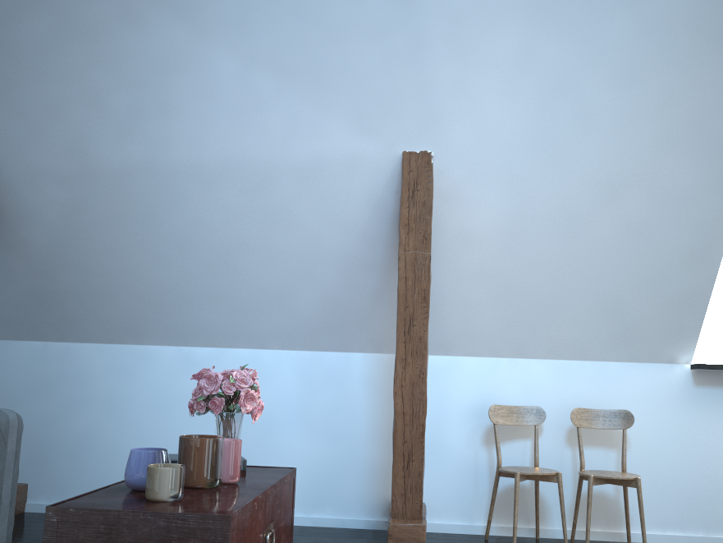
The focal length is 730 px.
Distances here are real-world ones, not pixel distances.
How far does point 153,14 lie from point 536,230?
2022 millimetres

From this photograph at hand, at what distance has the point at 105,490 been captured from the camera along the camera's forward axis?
1897 mm

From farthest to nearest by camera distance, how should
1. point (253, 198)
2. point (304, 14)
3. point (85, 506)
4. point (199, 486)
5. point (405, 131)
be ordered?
point (253, 198) > point (405, 131) > point (304, 14) > point (199, 486) > point (85, 506)

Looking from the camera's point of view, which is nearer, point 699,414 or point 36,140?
point 36,140

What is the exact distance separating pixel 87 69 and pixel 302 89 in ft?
3.22

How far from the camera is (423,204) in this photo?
342cm

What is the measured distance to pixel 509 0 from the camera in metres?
3.03

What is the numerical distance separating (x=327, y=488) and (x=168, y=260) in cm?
150

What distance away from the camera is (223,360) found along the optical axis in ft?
13.5

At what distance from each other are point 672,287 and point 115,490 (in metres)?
2.91

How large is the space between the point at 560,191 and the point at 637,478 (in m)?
1.43

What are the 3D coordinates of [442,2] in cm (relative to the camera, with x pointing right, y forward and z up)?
(34, 306, 112)

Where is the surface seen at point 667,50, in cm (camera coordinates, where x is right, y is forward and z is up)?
(130, 308, 94)

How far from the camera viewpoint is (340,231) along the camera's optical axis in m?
3.67

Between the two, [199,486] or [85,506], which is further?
[199,486]

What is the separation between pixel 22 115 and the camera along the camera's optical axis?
3.48 m

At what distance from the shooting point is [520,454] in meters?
3.94

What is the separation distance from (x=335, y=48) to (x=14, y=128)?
63.3 inches

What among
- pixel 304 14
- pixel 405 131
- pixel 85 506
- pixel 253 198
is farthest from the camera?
pixel 253 198

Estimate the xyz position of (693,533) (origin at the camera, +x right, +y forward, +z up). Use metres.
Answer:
(1.76, 3.81, -1.39)

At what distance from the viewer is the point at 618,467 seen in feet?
12.8

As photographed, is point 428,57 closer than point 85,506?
No

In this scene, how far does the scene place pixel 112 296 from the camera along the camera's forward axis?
400 centimetres
